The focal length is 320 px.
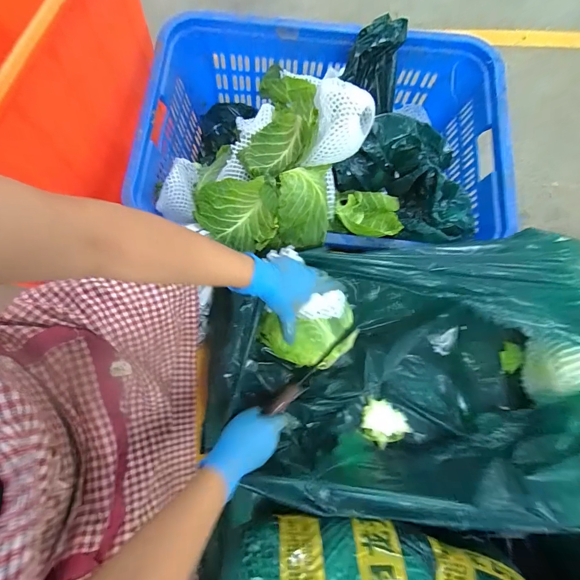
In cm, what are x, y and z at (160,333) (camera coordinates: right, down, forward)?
(-21.2, 7.0, 51.3)

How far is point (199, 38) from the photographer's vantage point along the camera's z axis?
2.597ft

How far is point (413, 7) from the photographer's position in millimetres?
1433

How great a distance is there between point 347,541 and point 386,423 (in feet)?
0.606

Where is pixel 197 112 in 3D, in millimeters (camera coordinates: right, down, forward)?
(-294, -558, 1014)

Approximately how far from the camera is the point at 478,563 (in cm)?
45.0

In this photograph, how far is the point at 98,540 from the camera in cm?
37.6

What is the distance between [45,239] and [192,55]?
0.824 m

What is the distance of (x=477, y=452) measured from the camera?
0.511 m

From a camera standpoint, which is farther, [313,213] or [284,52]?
[284,52]

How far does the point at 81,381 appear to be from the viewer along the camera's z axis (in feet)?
1.375

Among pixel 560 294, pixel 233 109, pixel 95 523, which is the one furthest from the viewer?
pixel 233 109

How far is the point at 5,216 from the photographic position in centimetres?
21.1

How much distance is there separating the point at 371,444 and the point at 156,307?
417mm

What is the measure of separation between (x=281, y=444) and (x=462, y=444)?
28.6 cm

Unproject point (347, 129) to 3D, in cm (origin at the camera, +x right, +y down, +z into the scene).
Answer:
(10.4, -29.7, 61.5)

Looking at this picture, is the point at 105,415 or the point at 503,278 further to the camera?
the point at 503,278

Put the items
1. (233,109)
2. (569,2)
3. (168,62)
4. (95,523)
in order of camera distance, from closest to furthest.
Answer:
(95,523), (168,62), (233,109), (569,2)

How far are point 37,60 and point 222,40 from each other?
45.7 centimetres

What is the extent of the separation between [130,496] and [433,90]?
111.1cm

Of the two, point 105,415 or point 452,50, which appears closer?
point 105,415

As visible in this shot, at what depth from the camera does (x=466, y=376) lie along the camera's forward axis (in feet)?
1.931

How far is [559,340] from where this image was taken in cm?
51.6
